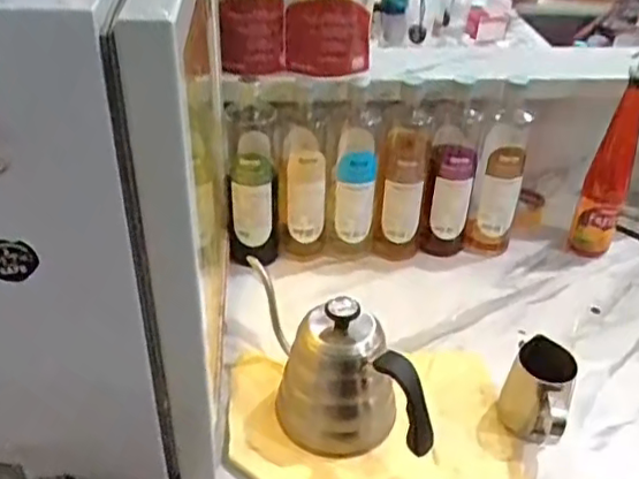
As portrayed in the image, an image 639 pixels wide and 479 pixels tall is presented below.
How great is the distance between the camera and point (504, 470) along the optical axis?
2.318 feet

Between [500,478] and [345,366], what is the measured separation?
19.8 centimetres

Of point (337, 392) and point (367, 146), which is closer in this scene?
point (337, 392)

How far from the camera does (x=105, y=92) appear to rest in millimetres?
432

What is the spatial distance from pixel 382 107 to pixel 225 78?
202 millimetres

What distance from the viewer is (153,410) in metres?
0.599

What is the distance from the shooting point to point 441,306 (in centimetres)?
94.7

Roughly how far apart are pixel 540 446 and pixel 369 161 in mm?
393

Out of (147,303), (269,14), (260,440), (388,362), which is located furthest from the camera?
(269,14)

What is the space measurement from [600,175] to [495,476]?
1.985 ft

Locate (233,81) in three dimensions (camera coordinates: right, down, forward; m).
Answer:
(-0.108, -0.197, 0.850)

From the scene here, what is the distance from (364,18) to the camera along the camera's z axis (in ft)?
2.856

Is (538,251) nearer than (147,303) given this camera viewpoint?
No

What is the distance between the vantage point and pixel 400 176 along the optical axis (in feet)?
2.989

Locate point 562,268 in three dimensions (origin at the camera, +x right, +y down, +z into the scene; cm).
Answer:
(34.8, 4.2, 97.9)

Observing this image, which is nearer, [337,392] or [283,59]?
[337,392]

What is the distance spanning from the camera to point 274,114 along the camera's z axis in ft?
2.791

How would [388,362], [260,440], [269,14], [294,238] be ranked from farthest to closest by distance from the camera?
[294,238] > [269,14] > [260,440] > [388,362]

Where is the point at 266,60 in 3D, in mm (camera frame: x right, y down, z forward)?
(-69, -232, 886)

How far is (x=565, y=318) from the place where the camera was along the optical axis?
0.887m

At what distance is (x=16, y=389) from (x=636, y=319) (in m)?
0.745

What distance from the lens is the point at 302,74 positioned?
866mm

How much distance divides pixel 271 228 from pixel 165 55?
0.520 meters
